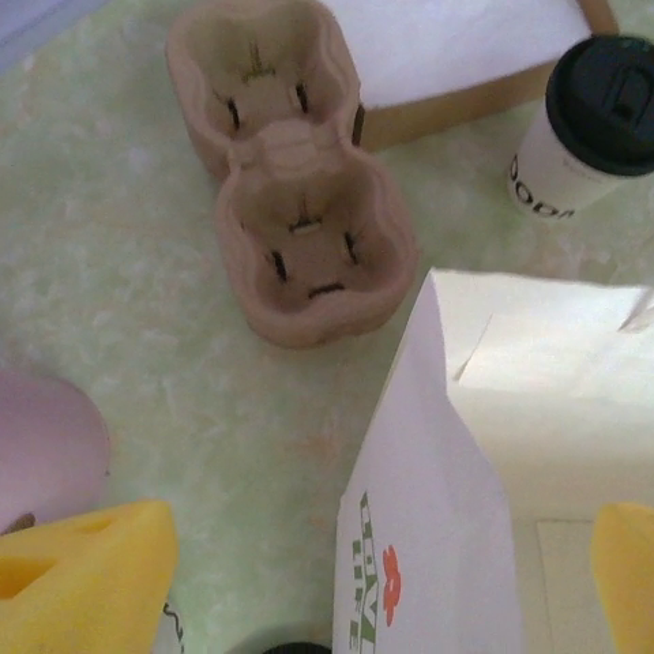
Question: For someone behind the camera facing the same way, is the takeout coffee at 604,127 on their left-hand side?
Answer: no

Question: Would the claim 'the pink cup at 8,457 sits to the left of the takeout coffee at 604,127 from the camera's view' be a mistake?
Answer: no

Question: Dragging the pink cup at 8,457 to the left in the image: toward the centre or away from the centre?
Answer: away from the centre

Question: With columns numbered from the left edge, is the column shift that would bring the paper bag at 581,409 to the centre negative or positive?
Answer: negative

